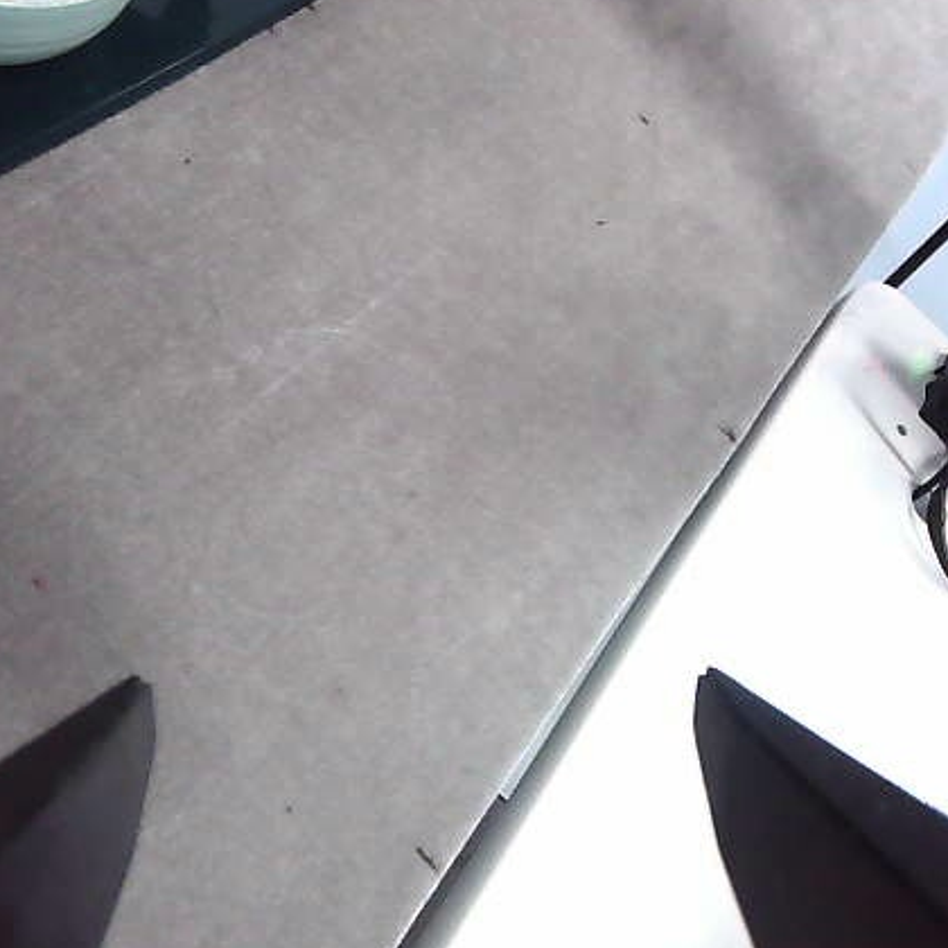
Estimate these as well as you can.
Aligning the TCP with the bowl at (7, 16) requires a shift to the left.
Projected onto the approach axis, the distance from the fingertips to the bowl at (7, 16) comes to 0.218 m.
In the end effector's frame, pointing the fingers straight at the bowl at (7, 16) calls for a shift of 0.122 m left and 0.085 m up.
